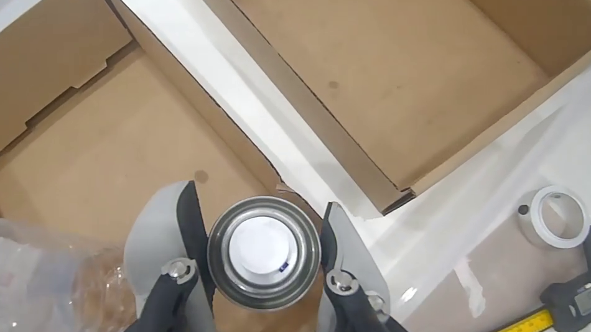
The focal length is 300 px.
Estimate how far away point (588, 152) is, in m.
0.233
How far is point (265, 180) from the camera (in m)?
0.222
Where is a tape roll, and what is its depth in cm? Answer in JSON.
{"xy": [554, 218], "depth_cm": 22.1}
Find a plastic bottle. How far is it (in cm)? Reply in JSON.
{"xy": [7, 300], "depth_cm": 10.2}
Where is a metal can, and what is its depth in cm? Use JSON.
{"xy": [264, 245], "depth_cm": 11.5}
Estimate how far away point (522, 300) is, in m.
0.214
